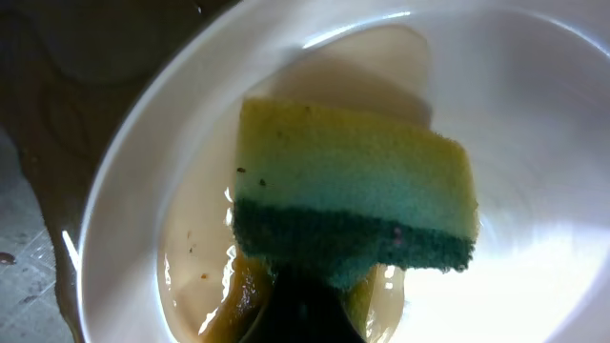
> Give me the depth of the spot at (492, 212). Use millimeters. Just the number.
99
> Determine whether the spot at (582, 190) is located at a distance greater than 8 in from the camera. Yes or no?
No.
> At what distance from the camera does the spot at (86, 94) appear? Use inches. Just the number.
3.1
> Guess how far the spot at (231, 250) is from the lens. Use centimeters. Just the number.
9.0
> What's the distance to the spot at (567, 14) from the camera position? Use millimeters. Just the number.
80
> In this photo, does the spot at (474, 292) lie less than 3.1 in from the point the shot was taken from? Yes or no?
No.
